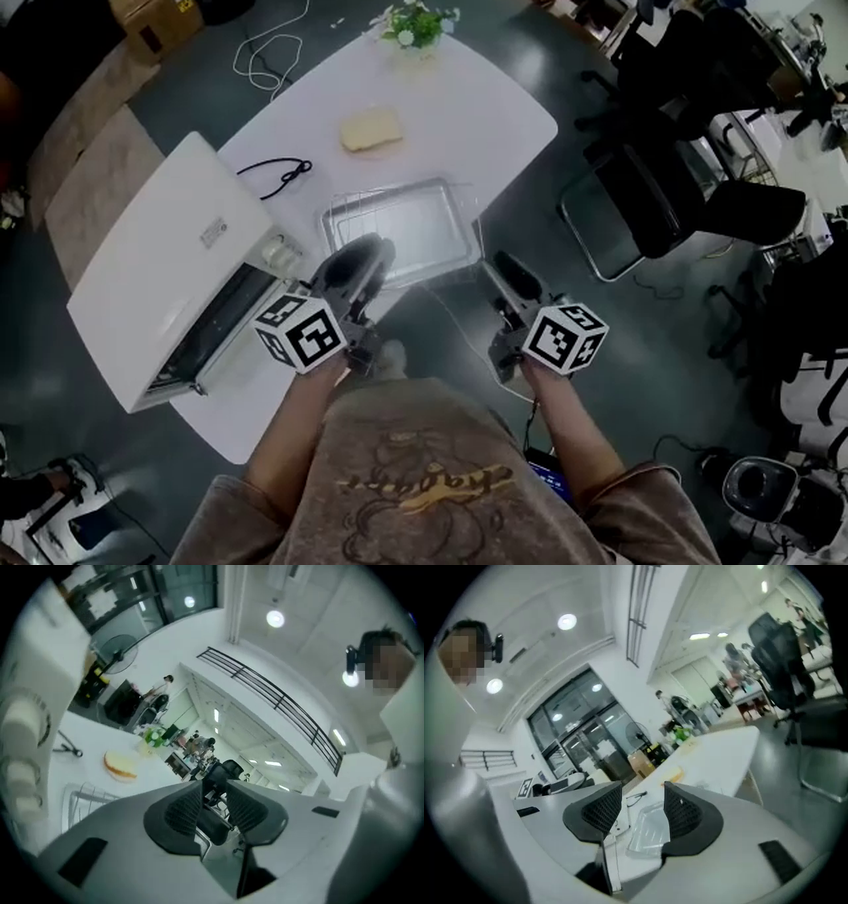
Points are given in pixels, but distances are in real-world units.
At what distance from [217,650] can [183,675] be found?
1479 millimetres

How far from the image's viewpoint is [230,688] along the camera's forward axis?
2371mm

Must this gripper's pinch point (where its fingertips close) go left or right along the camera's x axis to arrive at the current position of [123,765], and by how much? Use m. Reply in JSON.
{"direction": "left", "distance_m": 0.348}

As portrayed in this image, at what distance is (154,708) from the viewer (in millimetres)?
1759

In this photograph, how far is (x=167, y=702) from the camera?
1.861 metres

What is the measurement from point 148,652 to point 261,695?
3.144 metres

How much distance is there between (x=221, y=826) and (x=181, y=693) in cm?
437.9

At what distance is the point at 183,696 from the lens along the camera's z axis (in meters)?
4.170

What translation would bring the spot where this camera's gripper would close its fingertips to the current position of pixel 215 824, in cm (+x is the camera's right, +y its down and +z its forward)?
(1.2, 92.7, 74.0)

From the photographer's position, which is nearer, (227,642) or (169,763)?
(169,763)

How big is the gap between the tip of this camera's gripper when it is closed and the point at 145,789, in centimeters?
39.5

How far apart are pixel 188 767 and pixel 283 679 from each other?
3812 mm

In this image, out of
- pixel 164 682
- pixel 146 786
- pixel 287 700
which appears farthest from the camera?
pixel 287 700

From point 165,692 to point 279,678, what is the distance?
337.8 centimetres

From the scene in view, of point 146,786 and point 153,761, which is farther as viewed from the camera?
point 153,761

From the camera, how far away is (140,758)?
1.525 ft

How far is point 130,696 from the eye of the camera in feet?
5.528

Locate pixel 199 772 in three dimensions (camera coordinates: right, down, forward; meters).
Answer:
(-0.249, 0.664, 1.618)

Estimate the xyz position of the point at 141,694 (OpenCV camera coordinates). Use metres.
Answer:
(-1.593, -0.862, 1.843)

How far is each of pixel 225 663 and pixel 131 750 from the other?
3368 mm

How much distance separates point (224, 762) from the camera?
1.343 m

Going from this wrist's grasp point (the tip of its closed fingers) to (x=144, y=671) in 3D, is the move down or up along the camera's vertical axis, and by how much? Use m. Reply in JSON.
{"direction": "up", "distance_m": 1.694}

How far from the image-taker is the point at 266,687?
2548mm

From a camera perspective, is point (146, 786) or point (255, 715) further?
point (255, 715)

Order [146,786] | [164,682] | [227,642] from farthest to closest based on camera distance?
1. [227,642]
2. [164,682]
3. [146,786]

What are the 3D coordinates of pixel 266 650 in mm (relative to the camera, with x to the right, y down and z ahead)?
(1883, -2982, 2704)

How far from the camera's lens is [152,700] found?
5.572 feet
